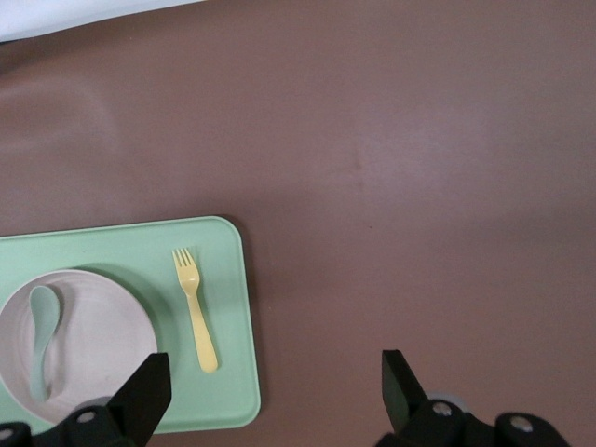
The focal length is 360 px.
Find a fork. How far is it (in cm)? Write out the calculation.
Pixel: (187, 270)
Edge pixels: (182, 249), (212, 372)
Span in pixels = √((212 − 182)² + (372 − 249)²) = 127 px
Physical span ≈ 15.8 cm
Distance = focal length × physical span ÷ span in pixels = 360 × 15.8 ÷ 127 = 44.8 cm
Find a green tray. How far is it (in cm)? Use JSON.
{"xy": [131, 255], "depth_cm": 43.7}
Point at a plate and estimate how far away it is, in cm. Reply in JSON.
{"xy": [104, 337], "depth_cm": 44.7}
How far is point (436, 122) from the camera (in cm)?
41.3
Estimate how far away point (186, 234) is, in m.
0.432
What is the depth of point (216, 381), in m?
0.450
